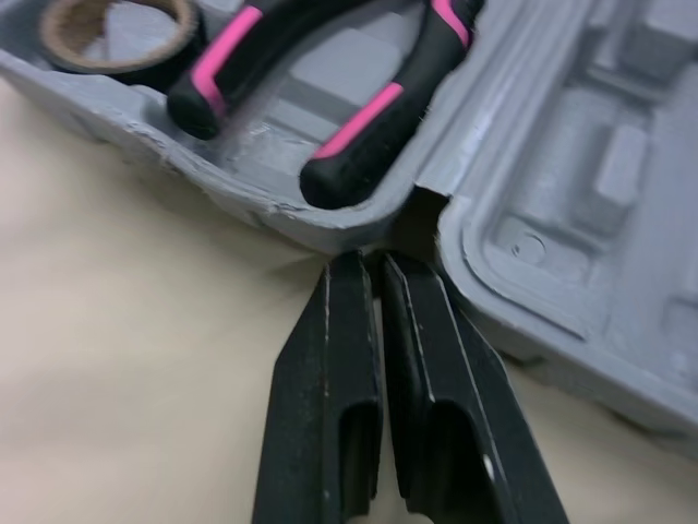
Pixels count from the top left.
Please tell me the depth of the surface at 337,32 as seen from the camera.
Answer:
11.7 centimeters.
What distance separates the surface at 680,78 from the camera?
Answer:
10.8 centimeters.
Judging from the image, how far is the surface at 337,32 from the surface at 92,48?
Answer:
6.6 centimeters.
Distance of the surface at 271,326 from camera < 4 centimeters? Reply YES or NO.
Answer:
NO.
Please report the distance between the lens and the surface at 92,48.
Answer:
11.4 centimeters.
